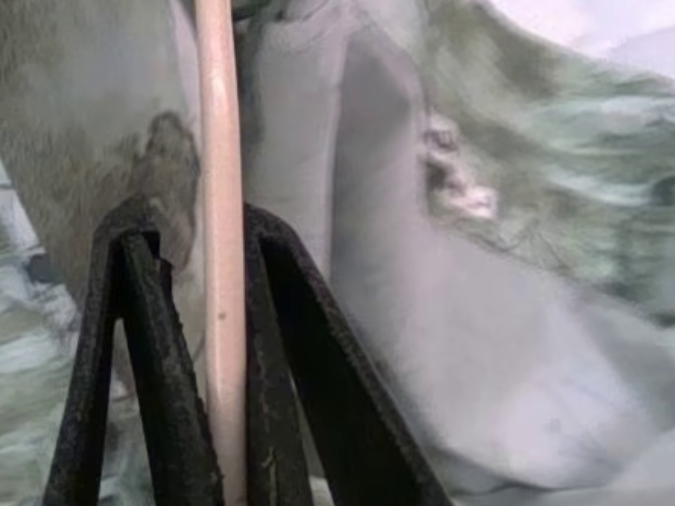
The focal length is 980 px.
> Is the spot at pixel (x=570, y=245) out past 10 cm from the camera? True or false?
true
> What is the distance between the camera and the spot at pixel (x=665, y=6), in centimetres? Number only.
39.9
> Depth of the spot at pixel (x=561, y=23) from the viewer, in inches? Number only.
16.0
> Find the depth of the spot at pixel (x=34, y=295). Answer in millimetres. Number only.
355
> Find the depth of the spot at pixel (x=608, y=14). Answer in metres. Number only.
0.402
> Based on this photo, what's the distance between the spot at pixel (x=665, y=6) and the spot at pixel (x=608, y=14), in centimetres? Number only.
1.9
